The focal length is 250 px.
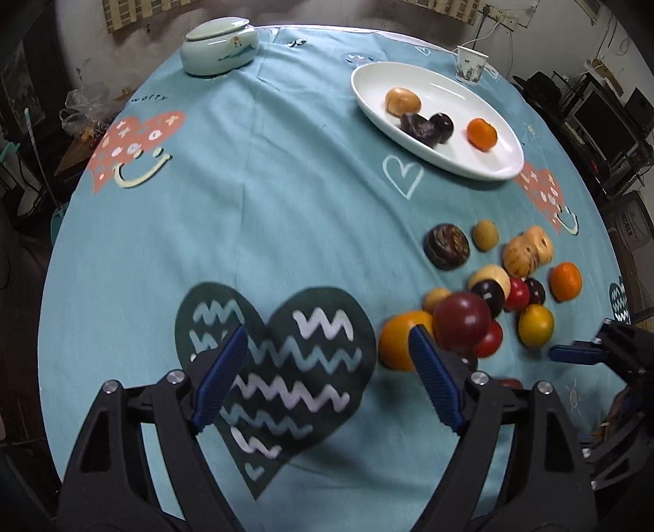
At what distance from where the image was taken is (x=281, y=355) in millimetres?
153

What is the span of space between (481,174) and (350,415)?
243mm

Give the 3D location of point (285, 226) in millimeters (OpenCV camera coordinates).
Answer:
(-32, -26, 195)

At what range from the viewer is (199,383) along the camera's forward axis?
71 mm

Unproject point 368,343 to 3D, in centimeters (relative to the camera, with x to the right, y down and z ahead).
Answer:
(2.9, 5.8, 16.5)

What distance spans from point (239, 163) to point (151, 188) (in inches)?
3.67

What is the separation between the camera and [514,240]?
193 millimetres

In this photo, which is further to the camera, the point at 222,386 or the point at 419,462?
the point at 419,462

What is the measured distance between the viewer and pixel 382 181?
220 mm

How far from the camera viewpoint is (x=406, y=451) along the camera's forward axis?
13.2 cm

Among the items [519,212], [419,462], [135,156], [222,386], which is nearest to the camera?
[222,386]

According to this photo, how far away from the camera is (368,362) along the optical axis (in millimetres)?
159

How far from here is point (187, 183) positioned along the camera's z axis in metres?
0.201

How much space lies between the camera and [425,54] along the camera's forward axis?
0.410 m

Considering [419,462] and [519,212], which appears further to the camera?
[519,212]

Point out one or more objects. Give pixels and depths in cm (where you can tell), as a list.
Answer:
- tan fruit [403, 100]: 24.4 cm
- orange [482, 134]: 24.6 cm
- pale green lidded jar [221, 41]
- paper cup [471, 64]
- white plate [482, 162]: 25.7 cm

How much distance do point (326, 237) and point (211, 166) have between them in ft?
0.433

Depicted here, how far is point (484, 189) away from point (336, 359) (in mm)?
242
